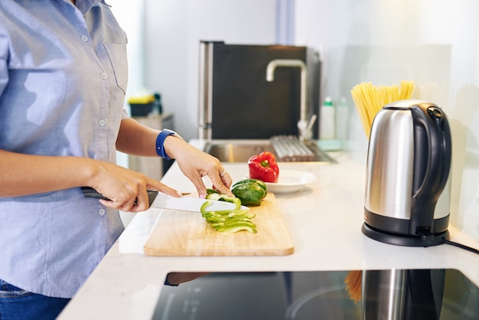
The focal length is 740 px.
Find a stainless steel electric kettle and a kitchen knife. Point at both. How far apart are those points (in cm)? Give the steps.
Stainless steel electric kettle: pixel (408, 174), depth ≈ 133.9 cm
Kitchen knife: pixel (190, 204), depth ≈ 144.6 cm
Gap across the image ≈ 40.5 cm
Depth gap = 144.6 - 133.9 = 10.7 cm
Straight-line distance = √(gap across the image² + depth gap²) = √(40.5² + 10.7²) = 41.9 cm
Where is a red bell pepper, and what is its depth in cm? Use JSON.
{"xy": [264, 167], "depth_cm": 178.6}
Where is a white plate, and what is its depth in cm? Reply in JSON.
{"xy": [290, 181], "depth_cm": 185.0}
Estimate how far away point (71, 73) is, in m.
1.307
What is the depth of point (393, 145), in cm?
135.2
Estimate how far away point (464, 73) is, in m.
1.455
